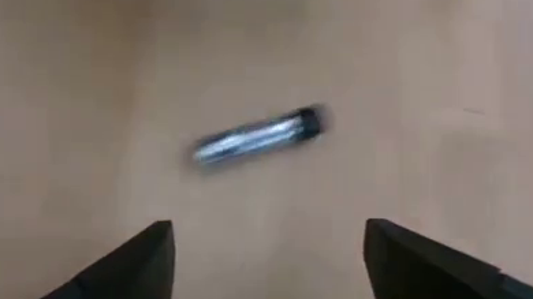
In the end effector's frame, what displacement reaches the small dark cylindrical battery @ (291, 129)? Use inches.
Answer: 0.5 inches right / 0.5 inches up / 1.8 inches forward
